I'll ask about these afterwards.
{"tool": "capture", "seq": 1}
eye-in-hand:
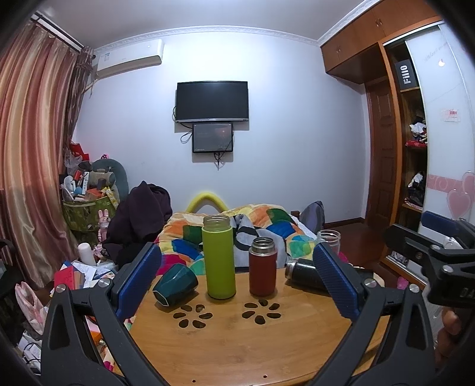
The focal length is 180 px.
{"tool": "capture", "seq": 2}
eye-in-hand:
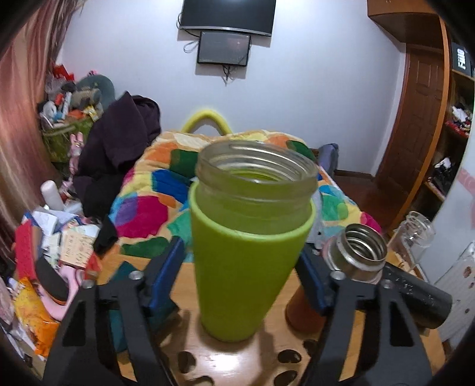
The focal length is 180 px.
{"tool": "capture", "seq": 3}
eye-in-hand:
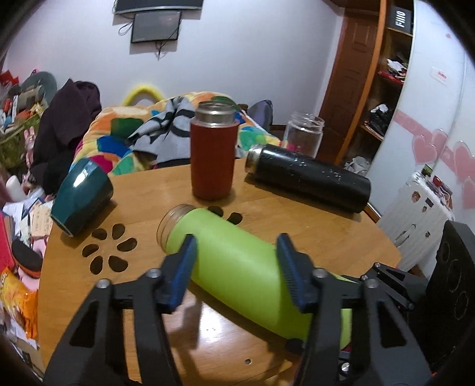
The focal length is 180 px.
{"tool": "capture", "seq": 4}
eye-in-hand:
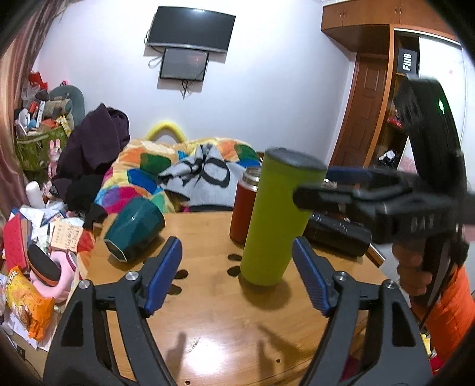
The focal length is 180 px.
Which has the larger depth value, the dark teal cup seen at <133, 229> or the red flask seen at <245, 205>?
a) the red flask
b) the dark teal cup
a
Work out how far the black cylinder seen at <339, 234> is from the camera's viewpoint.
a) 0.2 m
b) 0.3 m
b
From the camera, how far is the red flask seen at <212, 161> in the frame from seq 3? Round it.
0.2 m.
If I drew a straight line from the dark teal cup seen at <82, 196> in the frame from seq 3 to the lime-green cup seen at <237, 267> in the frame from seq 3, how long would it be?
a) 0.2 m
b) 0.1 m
a
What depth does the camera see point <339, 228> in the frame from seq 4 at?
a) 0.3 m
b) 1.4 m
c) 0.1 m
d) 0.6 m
a
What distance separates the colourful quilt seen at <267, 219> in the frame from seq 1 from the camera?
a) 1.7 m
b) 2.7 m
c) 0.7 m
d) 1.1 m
d
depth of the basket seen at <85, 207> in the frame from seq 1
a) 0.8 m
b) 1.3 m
b
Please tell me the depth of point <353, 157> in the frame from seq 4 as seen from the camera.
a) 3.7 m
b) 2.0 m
b
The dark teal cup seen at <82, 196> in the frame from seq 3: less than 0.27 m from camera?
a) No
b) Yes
b
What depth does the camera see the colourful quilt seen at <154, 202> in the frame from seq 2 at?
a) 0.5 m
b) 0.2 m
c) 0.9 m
a
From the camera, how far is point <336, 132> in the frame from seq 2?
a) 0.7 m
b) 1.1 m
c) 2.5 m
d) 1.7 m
d
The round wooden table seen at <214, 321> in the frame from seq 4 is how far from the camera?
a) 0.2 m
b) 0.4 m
a
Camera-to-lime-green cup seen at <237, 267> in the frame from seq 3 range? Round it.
0.1 m.
